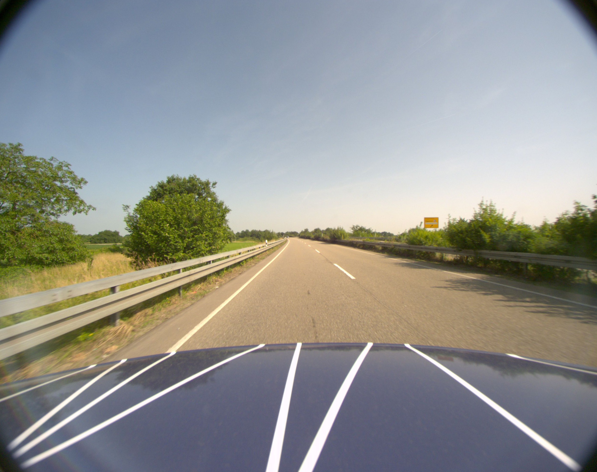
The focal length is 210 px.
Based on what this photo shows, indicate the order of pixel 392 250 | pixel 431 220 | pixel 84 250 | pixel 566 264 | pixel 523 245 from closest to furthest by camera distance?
pixel 566 264
pixel 523 245
pixel 392 250
pixel 84 250
pixel 431 220

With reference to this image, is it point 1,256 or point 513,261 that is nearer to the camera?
point 513,261

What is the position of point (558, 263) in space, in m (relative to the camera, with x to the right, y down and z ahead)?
(7.06, 0.69, 5.73)

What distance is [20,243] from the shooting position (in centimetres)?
2167

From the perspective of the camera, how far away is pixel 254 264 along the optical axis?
12.9 m

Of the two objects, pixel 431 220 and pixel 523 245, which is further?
pixel 431 220

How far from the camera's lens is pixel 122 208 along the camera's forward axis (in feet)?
32.4

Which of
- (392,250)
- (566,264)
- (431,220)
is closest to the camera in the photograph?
(566,264)

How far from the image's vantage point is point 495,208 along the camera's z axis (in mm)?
8163

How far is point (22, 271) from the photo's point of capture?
17.4m

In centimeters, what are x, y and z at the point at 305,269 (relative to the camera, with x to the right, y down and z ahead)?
(27, 154, 1046)

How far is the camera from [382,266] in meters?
10.7

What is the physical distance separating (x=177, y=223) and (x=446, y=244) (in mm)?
13628

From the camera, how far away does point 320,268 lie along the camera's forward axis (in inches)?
416

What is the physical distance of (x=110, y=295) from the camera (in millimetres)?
3566

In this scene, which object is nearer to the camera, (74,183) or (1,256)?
(1,256)

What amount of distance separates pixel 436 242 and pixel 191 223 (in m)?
12.1

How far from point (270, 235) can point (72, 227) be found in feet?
135

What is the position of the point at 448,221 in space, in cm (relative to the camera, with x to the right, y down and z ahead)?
(676, -78, 954)

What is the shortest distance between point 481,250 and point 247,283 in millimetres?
9131

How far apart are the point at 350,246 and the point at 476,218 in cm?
2016

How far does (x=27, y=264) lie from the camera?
19.7m

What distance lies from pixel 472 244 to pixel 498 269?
1150 millimetres
